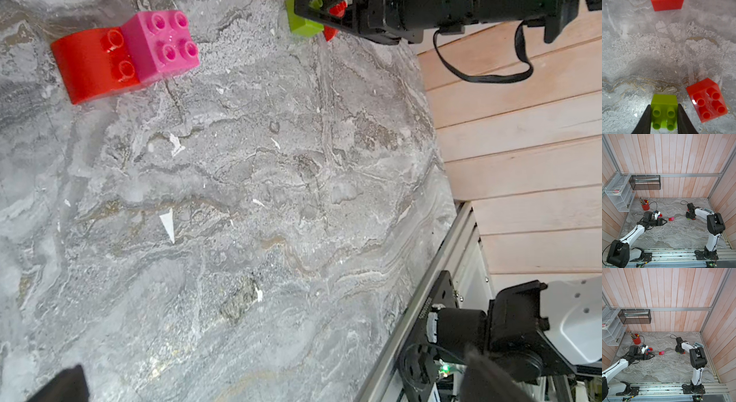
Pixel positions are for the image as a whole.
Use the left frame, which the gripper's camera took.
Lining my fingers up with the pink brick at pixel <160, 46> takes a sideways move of 62 millimetres to the left.
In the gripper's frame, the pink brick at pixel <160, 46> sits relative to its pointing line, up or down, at 44 millimetres up.
